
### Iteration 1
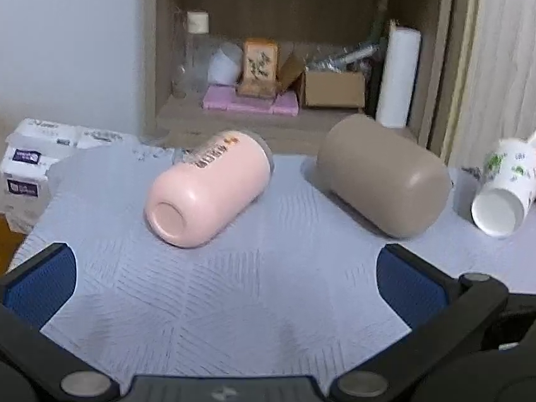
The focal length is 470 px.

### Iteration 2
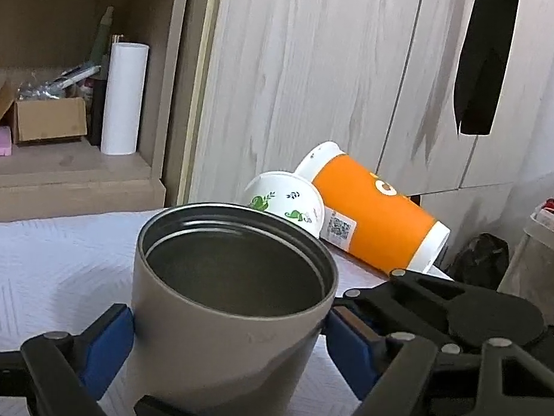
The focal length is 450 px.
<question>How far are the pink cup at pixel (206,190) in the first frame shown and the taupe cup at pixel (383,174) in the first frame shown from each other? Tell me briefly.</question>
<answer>Roughly 143 millimetres.</answer>
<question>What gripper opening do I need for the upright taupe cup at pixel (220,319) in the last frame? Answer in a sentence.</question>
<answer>It's about 62 millimetres across.</answer>
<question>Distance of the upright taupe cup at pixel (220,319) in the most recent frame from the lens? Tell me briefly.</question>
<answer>Around 124 millimetres.</answer>
